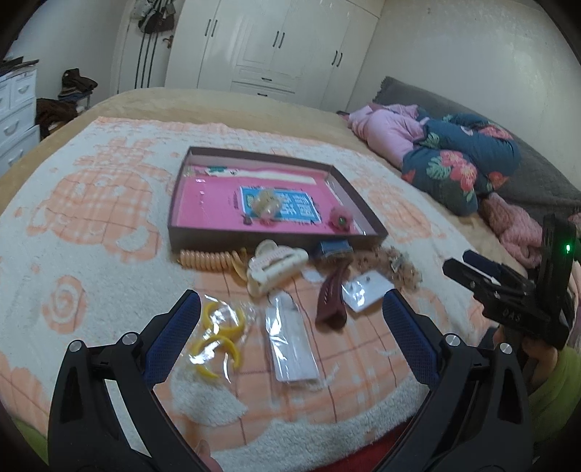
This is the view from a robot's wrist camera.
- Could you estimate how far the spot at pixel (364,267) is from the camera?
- Somewhere near 28 cm.
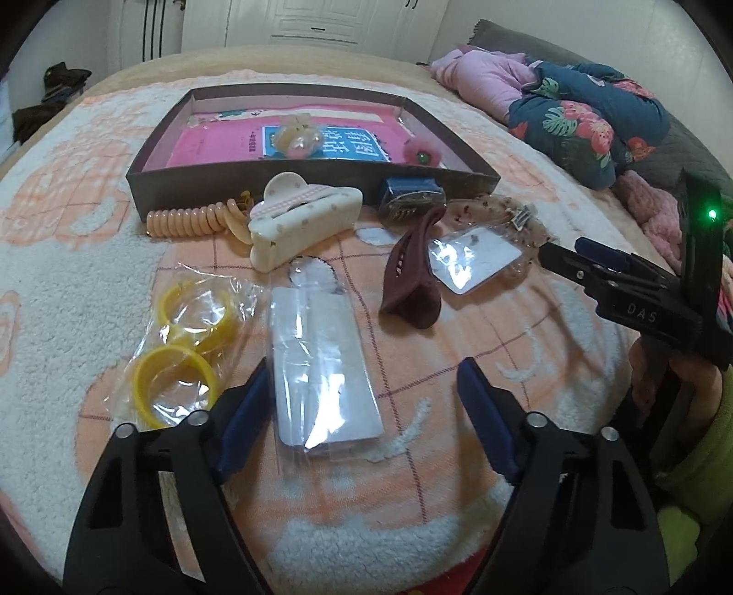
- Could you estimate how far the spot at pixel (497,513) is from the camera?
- Somewhere near 9 cm.
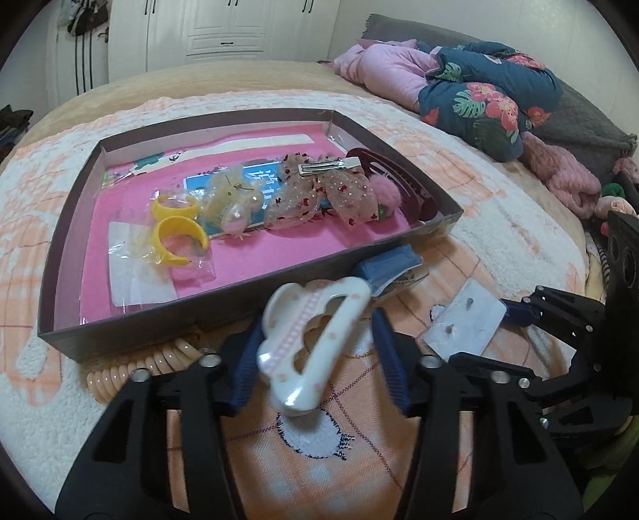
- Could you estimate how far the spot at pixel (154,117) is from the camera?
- Somewhere near 29 cm.
